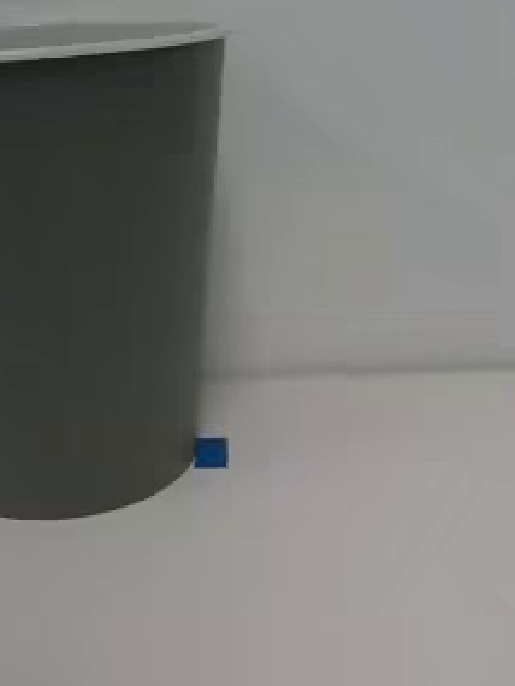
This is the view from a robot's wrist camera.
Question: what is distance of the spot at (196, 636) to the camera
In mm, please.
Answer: In camera coordinates, the spot at (196, 636) has a depth of 389 mm.

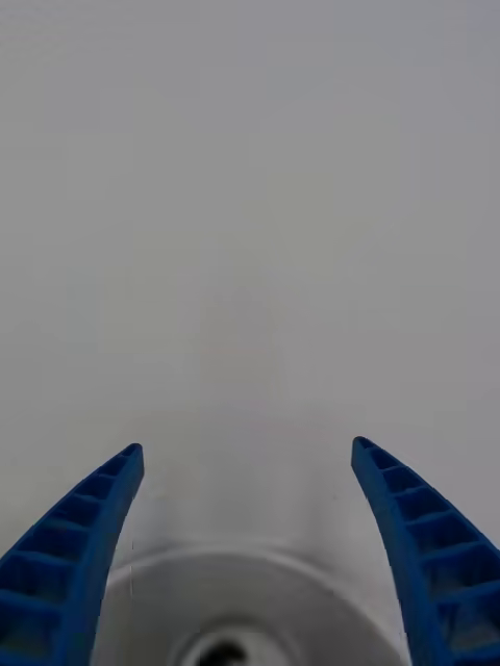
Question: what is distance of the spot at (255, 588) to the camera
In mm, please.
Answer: In camera coordinates, the spot at (255, 588) has a depth of 243 mm.

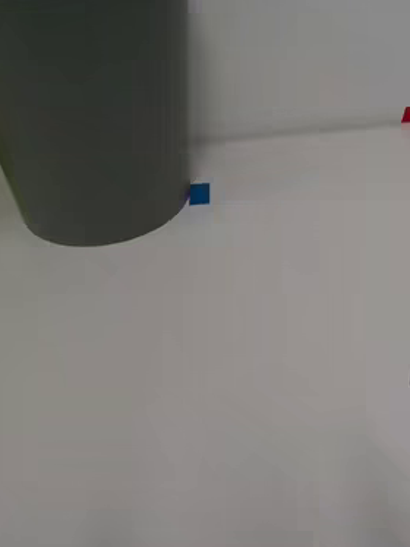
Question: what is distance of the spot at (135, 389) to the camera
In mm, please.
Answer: In camera coordinates, the spot at (135, 389) has a depth of 355 mm.

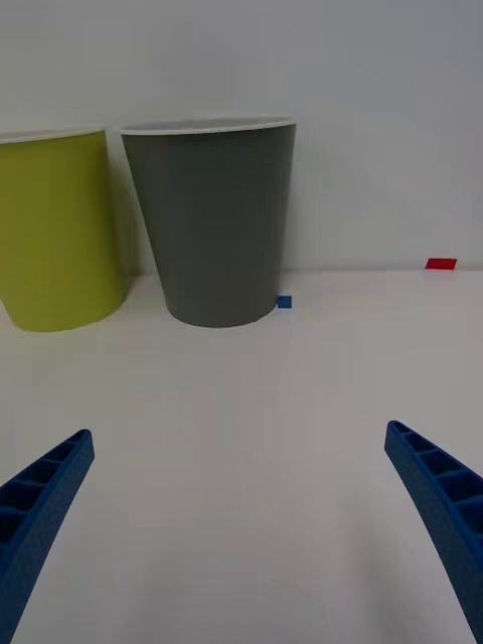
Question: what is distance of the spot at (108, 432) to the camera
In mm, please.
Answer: In camera coordinates, the spot at (108, 432) has a depth of 348 mm.

